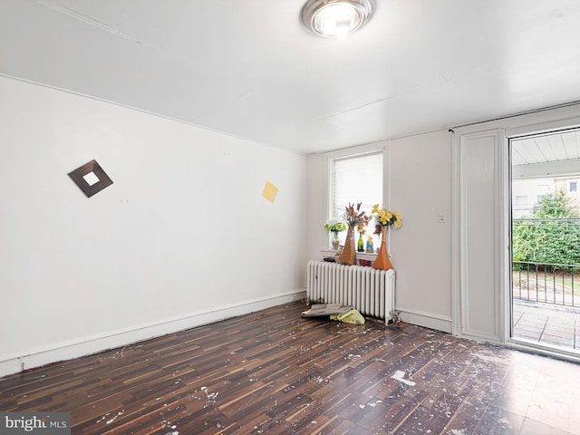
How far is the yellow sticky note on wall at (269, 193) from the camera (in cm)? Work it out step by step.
Endpoints: (273, 183), (267, 200)
Actual size ≈ 26.8 cm
Size in pixels = √((273 - 267)² + (200 - 183)²) = 18 px
Focal length ≈ 290 px
Depth = focal length × actual size / size in pixels = 290 × 26.8 / 18 = 431.8 cm
